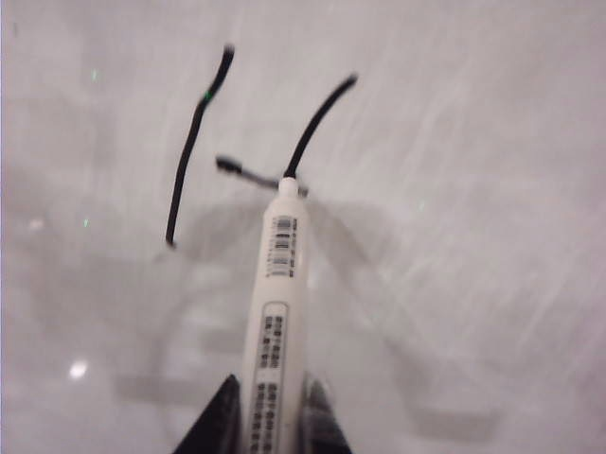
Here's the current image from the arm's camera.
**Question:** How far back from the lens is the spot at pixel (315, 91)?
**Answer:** About 15 centimeters

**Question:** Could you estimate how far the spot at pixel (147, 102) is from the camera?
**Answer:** About 16 centimeters

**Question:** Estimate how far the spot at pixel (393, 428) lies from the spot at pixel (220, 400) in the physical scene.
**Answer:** About 14 centimeters

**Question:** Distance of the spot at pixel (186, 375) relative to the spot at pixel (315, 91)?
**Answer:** About 15 centimeters

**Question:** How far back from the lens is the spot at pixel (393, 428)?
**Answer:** About 20 centimeters

